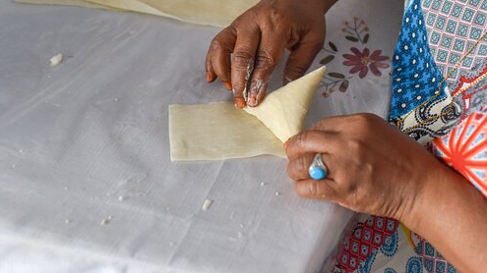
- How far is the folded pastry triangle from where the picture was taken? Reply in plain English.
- Looks like 107.3 centimeters.
